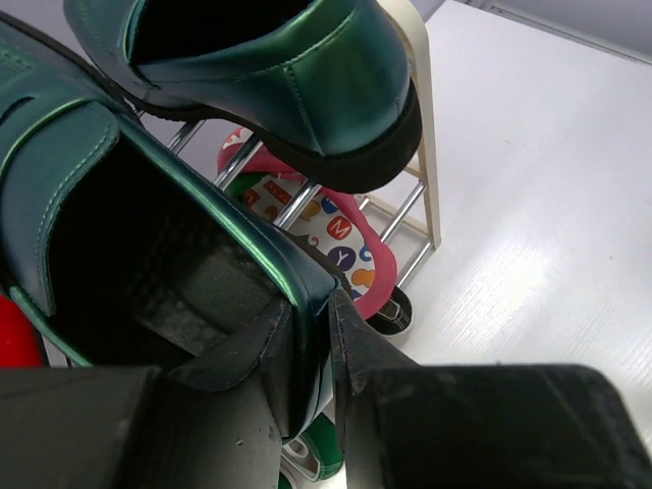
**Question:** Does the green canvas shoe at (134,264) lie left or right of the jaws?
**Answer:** left

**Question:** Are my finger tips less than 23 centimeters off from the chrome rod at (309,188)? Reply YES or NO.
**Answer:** YES.

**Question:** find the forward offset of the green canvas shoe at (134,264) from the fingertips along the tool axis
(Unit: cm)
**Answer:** 3.1

